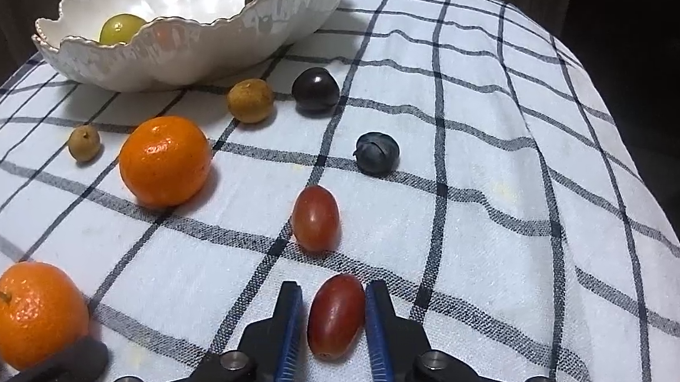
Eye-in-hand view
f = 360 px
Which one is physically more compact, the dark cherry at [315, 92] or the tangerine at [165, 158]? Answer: The dark cherry
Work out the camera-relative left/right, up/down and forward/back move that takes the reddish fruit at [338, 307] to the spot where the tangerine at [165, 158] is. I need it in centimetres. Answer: Left by 7.3 cm, up by 5.1 cm and forward by 3.2 cm
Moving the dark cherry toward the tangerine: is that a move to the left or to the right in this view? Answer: Left
